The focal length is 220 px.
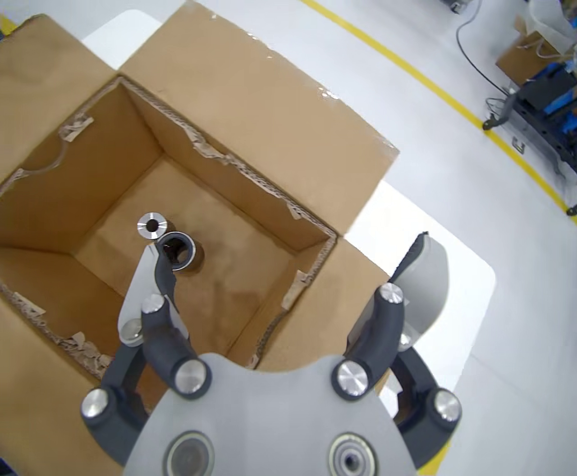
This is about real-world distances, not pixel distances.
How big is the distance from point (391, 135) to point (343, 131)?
50.95 inches

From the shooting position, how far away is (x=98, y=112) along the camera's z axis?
0.226 metres

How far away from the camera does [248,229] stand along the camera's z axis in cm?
36.5

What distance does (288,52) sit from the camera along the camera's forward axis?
4.278 feet

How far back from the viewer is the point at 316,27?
1383 millimetres

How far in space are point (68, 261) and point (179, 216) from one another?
0.540 feet

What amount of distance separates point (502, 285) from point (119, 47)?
75.11 inches

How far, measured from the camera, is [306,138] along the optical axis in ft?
0.737

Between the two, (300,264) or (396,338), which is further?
(300,264)

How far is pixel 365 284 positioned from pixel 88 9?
2037 mm

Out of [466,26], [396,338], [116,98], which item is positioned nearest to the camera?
[396,338]

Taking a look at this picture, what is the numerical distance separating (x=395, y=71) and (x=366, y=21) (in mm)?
474

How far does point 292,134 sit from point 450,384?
51.5 cm

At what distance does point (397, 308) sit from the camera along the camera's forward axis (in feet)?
0.241

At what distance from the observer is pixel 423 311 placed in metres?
0.077

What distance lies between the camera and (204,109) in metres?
0.219

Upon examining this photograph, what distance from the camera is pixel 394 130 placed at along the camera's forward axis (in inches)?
50.48

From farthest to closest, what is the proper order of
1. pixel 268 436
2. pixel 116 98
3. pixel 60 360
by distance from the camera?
pixel 116 98, pixel 60 360, pixel 268 436

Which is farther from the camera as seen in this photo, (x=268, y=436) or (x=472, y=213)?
(x=472, y=213)

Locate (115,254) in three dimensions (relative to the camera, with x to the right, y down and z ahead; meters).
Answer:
(-0.251, 0.039, 0.324)

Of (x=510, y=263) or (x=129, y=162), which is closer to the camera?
(x=129, y=162)

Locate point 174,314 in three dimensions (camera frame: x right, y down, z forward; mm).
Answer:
(-40, 33, 81)

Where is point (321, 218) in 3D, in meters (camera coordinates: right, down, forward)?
(0.042, -0.010, 0.219)
